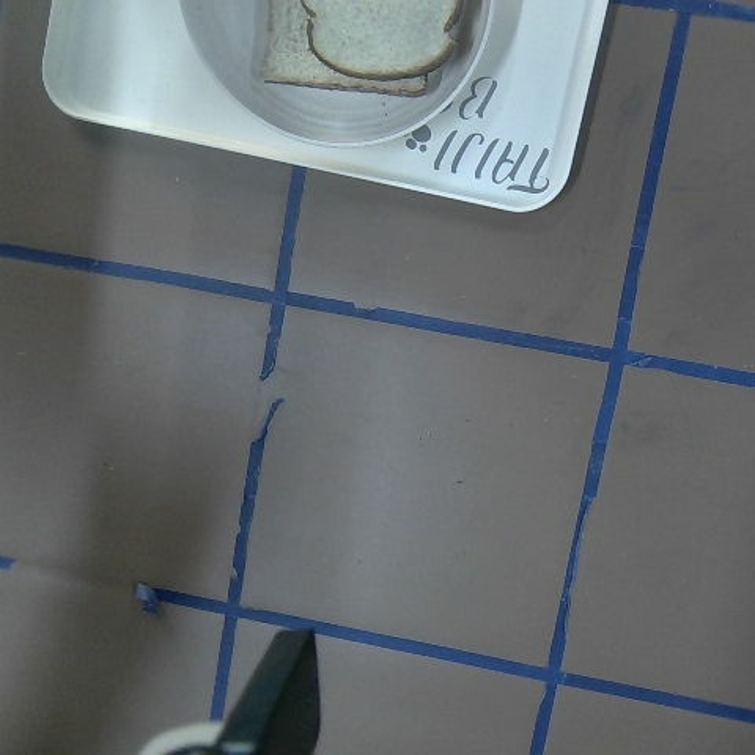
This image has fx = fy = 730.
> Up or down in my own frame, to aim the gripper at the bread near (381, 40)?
To aim directly at the bread near (381, 40), the end effector must shift, in its own frame, up.
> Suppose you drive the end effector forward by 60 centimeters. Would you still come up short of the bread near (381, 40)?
no
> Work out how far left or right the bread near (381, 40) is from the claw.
For the bread near (381, 40): 79 millimeters to the left.
